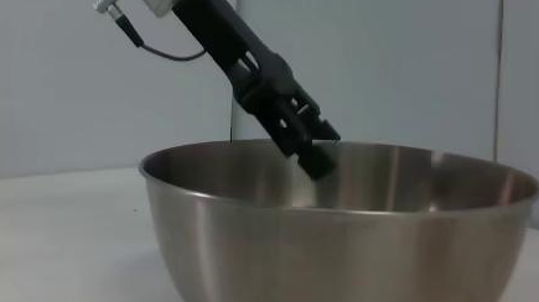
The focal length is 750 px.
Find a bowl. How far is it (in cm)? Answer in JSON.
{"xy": [374, 265], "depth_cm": 35.3}
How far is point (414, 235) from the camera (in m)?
0.35
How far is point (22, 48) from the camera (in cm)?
84.2
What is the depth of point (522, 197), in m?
0.42
